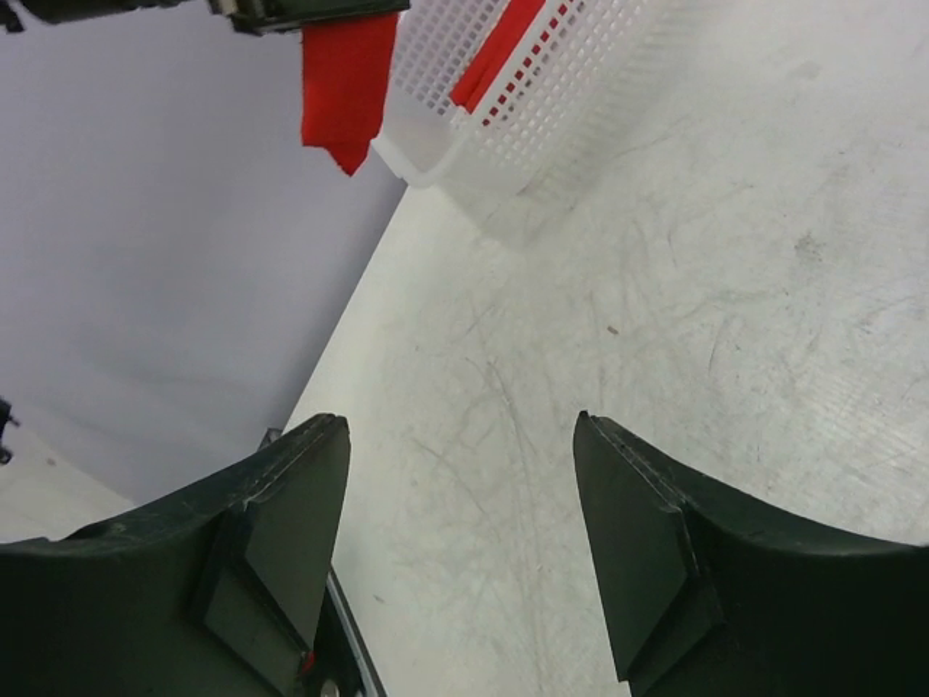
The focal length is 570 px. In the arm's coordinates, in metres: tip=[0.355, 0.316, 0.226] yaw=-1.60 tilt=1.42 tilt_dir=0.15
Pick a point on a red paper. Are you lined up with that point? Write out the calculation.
Red paper: at (346, 54)
Spot straight below the gripper: (790, 520)
Gap right in the image ≈ -0.093 m
Gap up in the image ≈ 0.240 m
Image right, in the arm's axes = (cos(yaw), sin(yaw)) = (cos(-1.60), sin(-1.60)) = (-0.029, -1.000)
Image up, in the arm's axes = (-sin(yaw), cos(yaw)) = (1.000, -0.029)
Move = gap right × image right + gap up × image up = -0.093 × (-0.029, -1.000) + 0.240 × (1.000, -0.029) = (0.243, 0.086) m
Goal = tip + move = (0.355, 0.316) + (0.243, 0.086) = (0.598, 0.402) m
Distance to move = √(0.243² + 0.086²) = 0.258 m
Lined up (within 0.02 m)? 0.258 ≥ 0.02, so no
